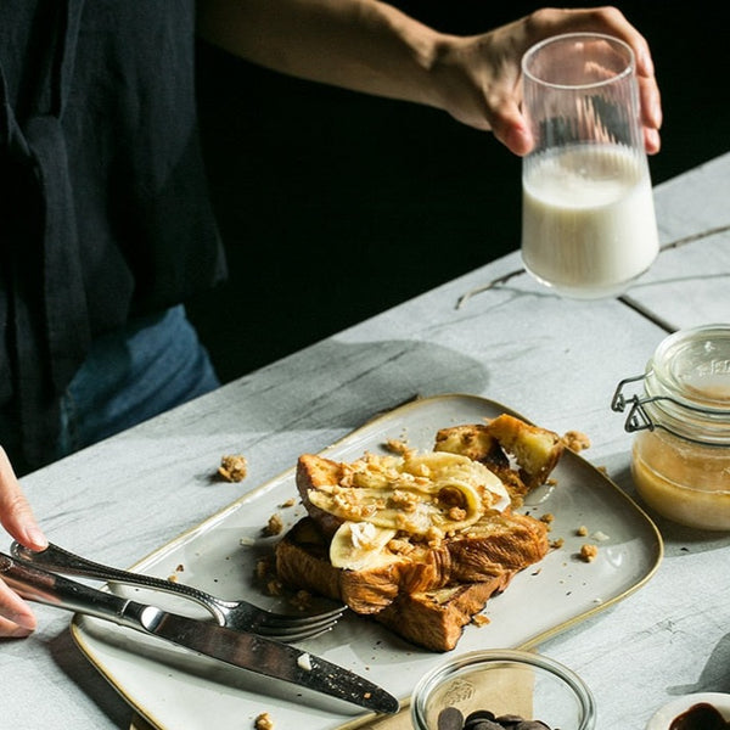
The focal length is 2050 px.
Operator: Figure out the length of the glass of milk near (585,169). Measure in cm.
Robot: 14.8
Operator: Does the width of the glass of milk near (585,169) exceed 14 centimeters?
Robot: nope
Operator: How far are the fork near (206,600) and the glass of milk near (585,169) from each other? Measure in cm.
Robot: 32.5
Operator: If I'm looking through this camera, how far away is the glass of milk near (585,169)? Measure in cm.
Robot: 114.3
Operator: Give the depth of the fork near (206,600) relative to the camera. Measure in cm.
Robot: 102.7
